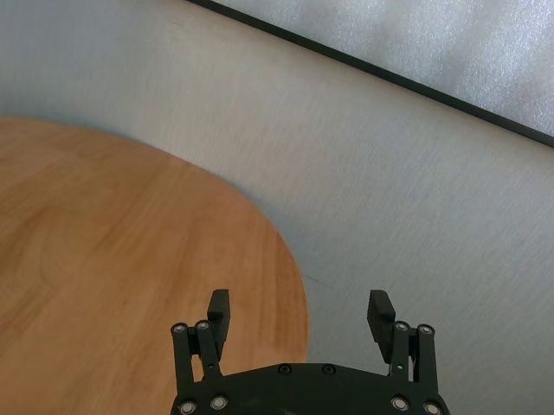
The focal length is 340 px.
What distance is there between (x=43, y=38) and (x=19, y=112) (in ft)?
0.530

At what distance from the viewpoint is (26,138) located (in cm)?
48.2

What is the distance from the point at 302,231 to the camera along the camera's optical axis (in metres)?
0.591

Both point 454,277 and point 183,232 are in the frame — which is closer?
point 183,232

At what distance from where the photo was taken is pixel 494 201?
19.33 inches

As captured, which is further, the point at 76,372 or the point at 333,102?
the point at 333,102

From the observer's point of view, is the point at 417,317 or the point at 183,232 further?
the point at 417,317

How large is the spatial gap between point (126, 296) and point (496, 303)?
55.6 cm

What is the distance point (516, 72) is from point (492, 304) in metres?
0.360

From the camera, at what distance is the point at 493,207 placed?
49.4 centimetres

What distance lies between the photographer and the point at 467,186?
493 mm

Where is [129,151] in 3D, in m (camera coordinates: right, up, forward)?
(-0.241, 0.094, 0.556)

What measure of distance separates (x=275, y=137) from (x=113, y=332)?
364 millimetres

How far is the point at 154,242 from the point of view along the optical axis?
38.6 centimetres

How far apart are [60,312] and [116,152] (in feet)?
1.067

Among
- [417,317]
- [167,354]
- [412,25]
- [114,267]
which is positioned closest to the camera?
[167,354]

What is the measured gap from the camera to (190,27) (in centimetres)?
50.6

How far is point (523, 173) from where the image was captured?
18.38 inches

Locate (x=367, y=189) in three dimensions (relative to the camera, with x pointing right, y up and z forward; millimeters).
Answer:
(141, 31, 534)

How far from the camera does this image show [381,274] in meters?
0.585

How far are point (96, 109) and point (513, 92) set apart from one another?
2.106 feet

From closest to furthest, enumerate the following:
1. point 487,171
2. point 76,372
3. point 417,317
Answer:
point 76,372, point 487,171, point 417,317

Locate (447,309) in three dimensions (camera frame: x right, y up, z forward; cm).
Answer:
(29.2, -17.2, 57.9)
